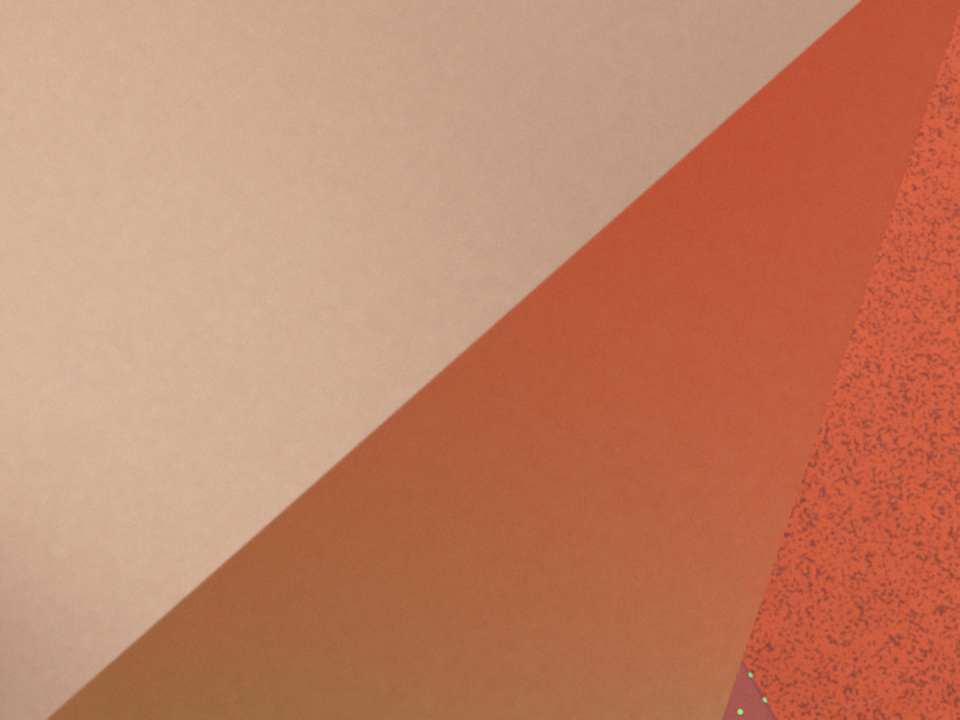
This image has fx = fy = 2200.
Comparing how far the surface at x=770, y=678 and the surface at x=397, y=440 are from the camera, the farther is the surface at x=770, y=678.
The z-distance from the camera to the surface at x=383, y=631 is 40.2 cm.
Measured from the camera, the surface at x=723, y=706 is 82.6 cm away.
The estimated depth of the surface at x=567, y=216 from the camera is 33.6 cm.
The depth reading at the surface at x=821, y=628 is 170.6 cm.
